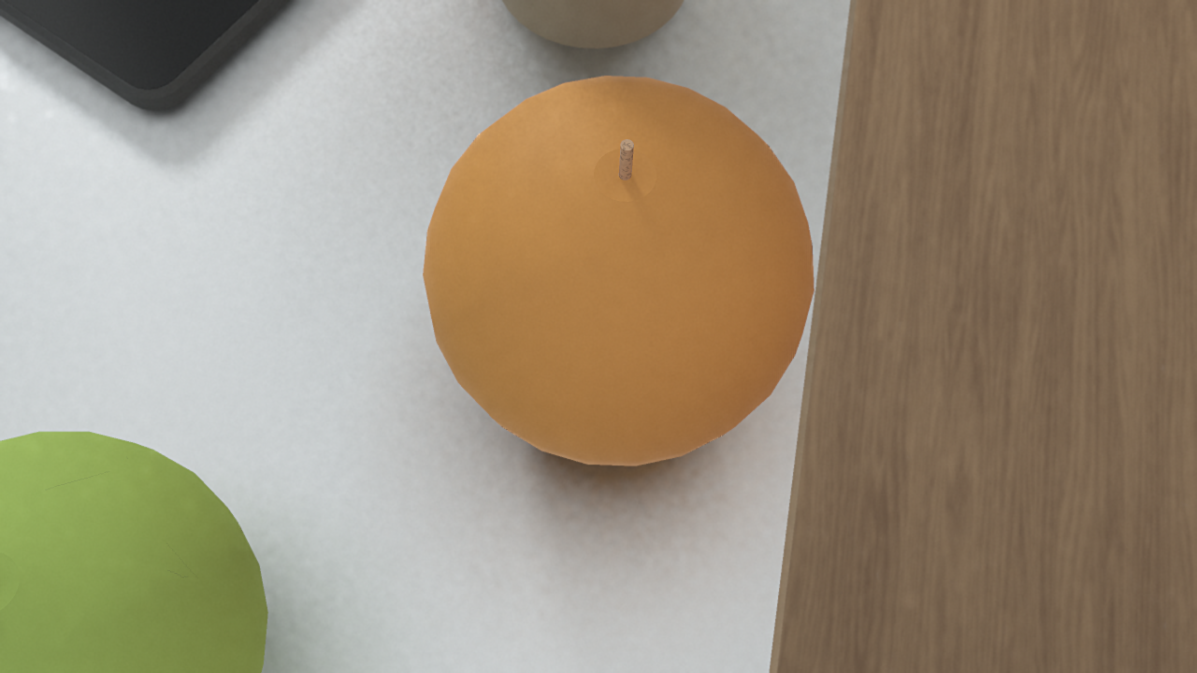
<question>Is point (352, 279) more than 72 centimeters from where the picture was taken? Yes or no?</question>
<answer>no</answer>
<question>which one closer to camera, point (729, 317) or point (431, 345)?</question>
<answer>point (729, 317)</answer>
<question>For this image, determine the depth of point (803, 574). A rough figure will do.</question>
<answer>111 centimeters</answer>
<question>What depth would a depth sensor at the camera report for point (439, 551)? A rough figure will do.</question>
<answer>31 centimeters</answer>
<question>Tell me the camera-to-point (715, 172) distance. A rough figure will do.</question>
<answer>26 centimeters</answer>
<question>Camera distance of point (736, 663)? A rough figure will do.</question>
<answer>30 centimeters</answer>
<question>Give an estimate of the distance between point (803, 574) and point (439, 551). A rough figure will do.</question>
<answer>84 centimeters</answer>
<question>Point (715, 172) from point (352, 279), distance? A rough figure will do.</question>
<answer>11 centimeters</answer>
